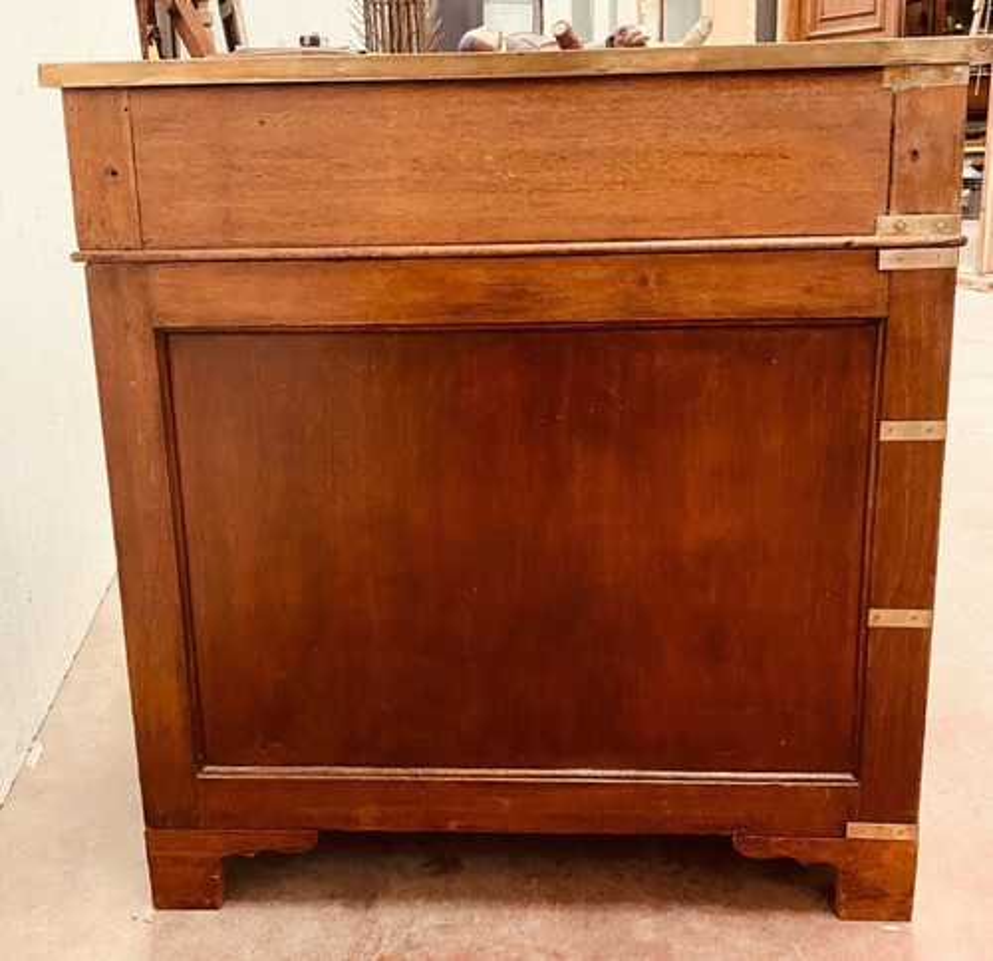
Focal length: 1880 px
**What depth does the camera see the recessed wooden panel near (513, 159) at? [cm] Format: JSON**
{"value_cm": 157}

**Out of the brass strap hardware near (926, 76) and the horizontal wooden rail near (493, 251), which has the greater longest dimension? Format: JSON**
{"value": "horizontal wooden rail"}

**The brass strap hardware near (926, 76) to the recessed wooden panel near (513, 159), how far? [cm] Format: JSON**
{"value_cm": 34}

**What is the true length of the desk leg near (854, 870), not its size in pixels? [cm] Format: JSON**
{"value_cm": 17}

**I need the length of the recessed wooden panel near (513, 159). [cm] Format: JSON**
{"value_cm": 63}

